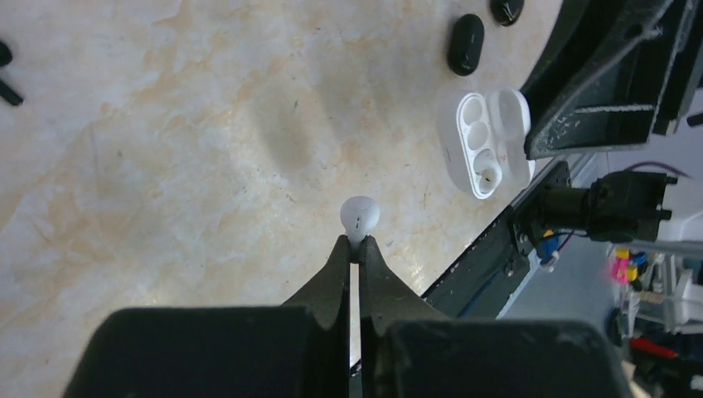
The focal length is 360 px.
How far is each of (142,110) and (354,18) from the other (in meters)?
0.19

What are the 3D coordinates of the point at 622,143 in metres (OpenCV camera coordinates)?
(0.155, -0.032, 0.207)

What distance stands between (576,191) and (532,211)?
0.211ft

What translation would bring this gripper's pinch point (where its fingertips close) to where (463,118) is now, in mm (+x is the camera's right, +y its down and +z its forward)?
(58, -64, 47)

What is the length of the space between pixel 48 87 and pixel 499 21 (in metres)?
0.45

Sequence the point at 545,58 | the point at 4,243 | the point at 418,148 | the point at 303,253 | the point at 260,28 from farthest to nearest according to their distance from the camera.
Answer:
the point at 418,148 > the point at 303,253 > the point at 260,28 > the point at 545,58 > the point at 4,243

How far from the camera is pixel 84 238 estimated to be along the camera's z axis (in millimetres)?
194

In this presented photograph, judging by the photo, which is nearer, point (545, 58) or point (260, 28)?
point (545, 58)

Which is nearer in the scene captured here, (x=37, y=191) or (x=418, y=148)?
(x=37, y=191)

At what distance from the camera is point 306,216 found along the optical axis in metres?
0.29

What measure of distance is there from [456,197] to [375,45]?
0.19 m

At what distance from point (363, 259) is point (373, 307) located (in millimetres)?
38

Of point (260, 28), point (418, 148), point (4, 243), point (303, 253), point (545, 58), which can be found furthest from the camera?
point (418, 148)

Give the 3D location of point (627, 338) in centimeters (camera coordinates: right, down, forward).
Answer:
(66.2, 34.3, 86.9)

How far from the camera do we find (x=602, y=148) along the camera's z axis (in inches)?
8.08

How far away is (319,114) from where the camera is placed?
28.7cm

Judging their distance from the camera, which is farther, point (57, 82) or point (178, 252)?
point (178, 252)

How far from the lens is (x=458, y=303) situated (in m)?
0.43

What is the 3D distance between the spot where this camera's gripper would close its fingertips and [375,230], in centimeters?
18.7

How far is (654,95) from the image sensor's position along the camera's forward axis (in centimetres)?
19.7

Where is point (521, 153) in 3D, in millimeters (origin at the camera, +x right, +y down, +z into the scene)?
(91, -25, 200)

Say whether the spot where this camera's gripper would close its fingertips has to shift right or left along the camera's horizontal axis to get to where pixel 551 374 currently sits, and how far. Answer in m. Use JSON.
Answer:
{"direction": "right", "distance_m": 0.017}

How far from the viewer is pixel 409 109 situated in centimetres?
35.4

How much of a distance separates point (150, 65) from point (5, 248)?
0.393 ft

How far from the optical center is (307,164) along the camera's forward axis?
0.28 m

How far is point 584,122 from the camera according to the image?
201 millimetres

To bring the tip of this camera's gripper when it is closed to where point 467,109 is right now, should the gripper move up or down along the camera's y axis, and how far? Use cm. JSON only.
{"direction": "up", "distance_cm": 6.8}
